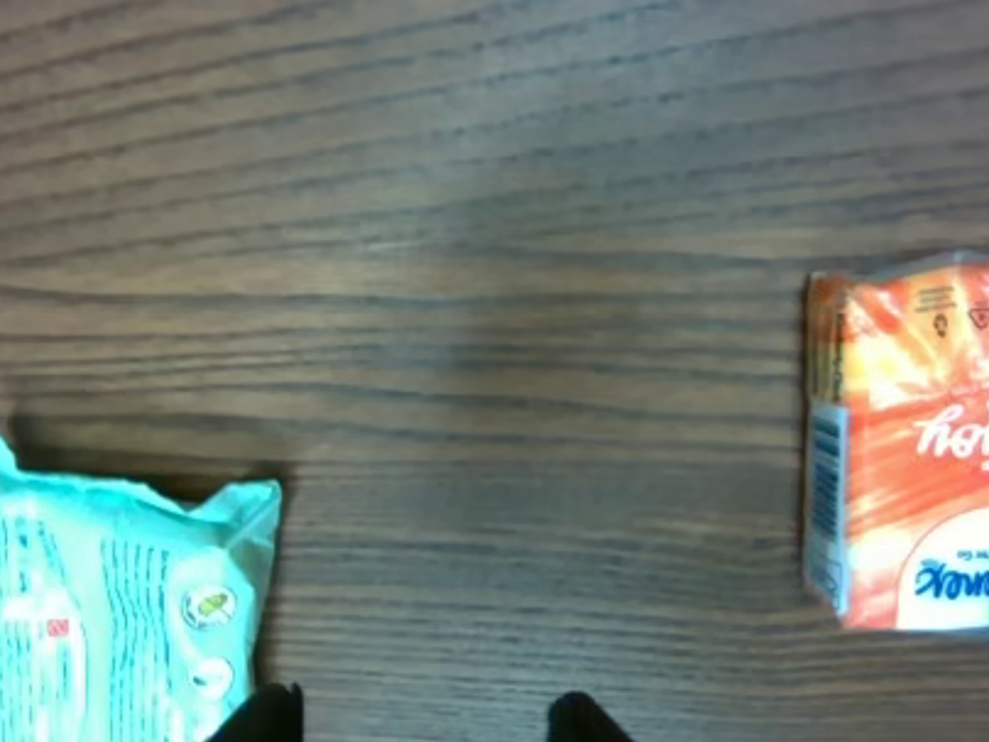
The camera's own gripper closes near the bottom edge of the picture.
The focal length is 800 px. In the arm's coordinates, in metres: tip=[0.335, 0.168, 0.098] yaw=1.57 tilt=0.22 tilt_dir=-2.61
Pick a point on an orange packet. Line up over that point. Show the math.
Orange packet: pixel (968, 346)
Spot straight below the gripper: (482, 480)
Error right in the image ≈ 0.094 m
Error up in the image ≈ 0.037 m
Image right, in the arm's axes = (cos(yaw), sin(yaw)) = (cos(1.57), sin(1.57)) = (0.001, 1.000)
Image up, in the arm's axes = (-sin(yaw), cos(yaw)) = (-1.000, 0.001)
Move = error right · image right + error up · image up = 0.094 · (0.001, 1.000) + 0.037 · (-1.000, 0.001) = (-0.037, 0.094) m
Goal = tip + move = (0.335, 0.168) + (-0.037, 0.094) = (0.298, 0.262) m
Length of the move = √((-0.037)² + 0.094²) = 0.101 m
Lined up already (within 0.02 m)? 0.101 ≥ 0.02, so no
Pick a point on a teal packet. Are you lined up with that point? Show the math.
Teal packet: pixel (126, 574)
Spot straight below the gripper: (482, 480)
Error right in the image ≈ -0.083 m
Error up in the image ≈ -0.020 m
Image right, in the arm's axes = (cos(yaw), sin(yaw)) = (cos(1.57), sin(1.57)) = (0.001, 1.000)
Image up, in the arm's axes = (-sin(yaw), cos(yaw)) = (-1.000, 0.001)
Move = error right · image right + error up · image up = -0.083 · (0.001, 1.000) + (-0.020) · (-1.000, 0.001) = (0.020, -0.083) m
Goal = tip + move = (0.335, 0.168) + (0.020, -0.083) = (0.355, 0.085) m
Length of the move = √(0.020² + (-0.083)²) = 0.085 m
Lined up (within 0.02 m)? 0.085 ≥ 0.02, so no
